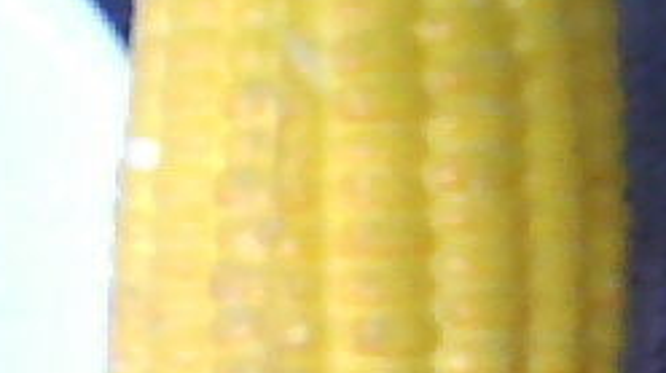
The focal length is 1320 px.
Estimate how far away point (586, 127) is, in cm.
11.0
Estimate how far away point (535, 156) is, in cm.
10.5
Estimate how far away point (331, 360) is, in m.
0.098
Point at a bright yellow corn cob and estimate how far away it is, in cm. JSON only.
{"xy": [369, 342], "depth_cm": 9.9}
